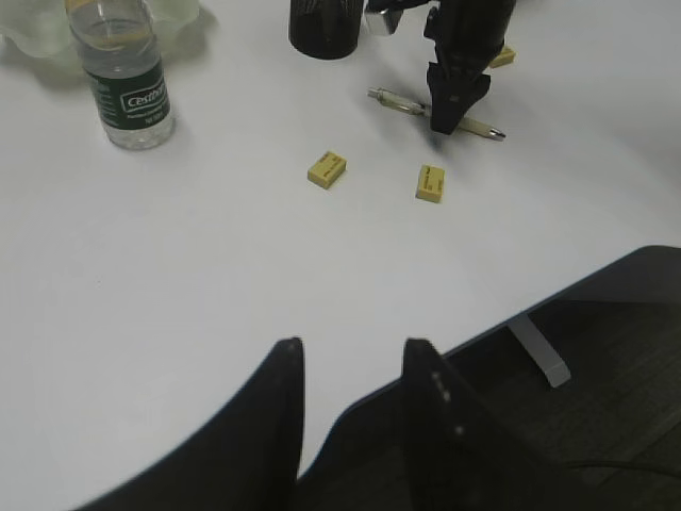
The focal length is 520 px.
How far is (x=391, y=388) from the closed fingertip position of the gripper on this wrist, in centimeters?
25.5

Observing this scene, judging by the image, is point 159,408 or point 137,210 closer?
point 159,408

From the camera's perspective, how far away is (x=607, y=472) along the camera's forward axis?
101.7 centimetres

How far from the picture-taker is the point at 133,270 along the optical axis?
1.260ft

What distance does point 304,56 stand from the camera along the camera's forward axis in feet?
1.86

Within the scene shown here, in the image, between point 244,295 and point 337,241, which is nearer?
point 244,295

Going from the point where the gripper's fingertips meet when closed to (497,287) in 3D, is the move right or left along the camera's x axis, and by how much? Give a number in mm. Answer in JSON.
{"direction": "right", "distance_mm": 121}

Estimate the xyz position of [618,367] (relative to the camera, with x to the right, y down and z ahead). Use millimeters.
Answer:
(609, 290, 1157)

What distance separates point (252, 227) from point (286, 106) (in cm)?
15.3

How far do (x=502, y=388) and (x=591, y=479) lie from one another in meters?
0.22

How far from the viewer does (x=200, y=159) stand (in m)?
0.46

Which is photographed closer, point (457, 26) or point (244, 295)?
point (244, 295)

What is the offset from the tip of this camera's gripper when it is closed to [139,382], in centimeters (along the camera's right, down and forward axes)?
(-13.1, 5.8, 21.6)

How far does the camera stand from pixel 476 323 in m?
0.39

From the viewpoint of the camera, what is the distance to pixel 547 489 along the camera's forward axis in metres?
0.07

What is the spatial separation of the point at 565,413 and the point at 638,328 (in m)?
0.31

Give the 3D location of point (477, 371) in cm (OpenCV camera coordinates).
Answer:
(28.9, 28.7, 111.2)

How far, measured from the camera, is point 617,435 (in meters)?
1.06

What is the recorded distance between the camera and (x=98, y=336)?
35.1cm

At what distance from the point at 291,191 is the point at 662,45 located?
54.3 cm

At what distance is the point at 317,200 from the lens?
447 millimetres

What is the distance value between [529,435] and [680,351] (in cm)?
45.3

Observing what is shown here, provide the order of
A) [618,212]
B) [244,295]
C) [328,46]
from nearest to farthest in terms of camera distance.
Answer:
[244,295], [618,212], [328,46]

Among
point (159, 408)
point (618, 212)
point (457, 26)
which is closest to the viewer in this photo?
point (159, 408)

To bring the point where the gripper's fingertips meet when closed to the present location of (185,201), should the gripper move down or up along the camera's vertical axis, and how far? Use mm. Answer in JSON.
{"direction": "up", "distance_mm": 63}

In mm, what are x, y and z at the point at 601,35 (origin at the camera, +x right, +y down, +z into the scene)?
(330, -253, 668)

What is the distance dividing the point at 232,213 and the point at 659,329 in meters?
1.18
